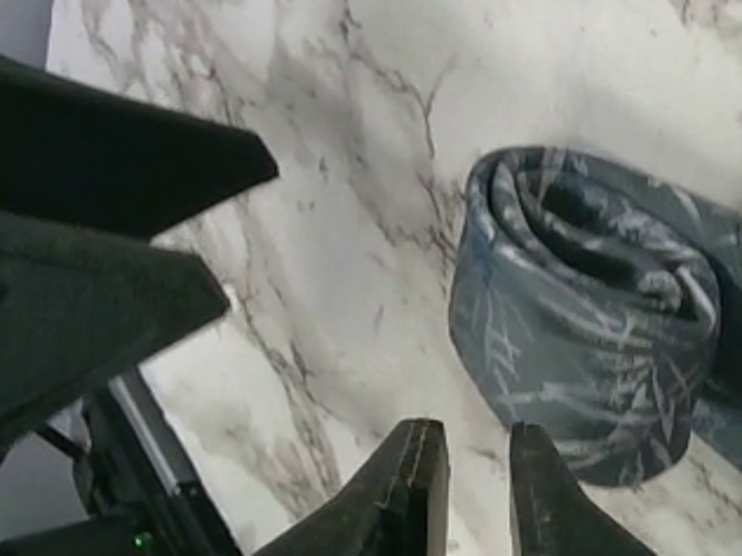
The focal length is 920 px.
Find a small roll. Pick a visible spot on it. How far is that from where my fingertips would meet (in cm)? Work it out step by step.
Where the fingertips would meet: pixel (473, 444), depth ≈ 14.9 cm
Small roll: pixel (585, 306), depth ≈ 15.7 cm
Forward = object depth − fingertip depth = 15.7 − 14.9 = 0.8 cm
Right of the fingertips ≈ 1.9 cm
Down from the fingertips ≈ -2.2 cm
Straight-line distance = √(forward² + right² + down²) = √(0.8² + 1.9² + (-2.2)²) = 3.0 cm
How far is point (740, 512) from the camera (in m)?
0.192
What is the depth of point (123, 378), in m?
0.434
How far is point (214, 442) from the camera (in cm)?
38.0
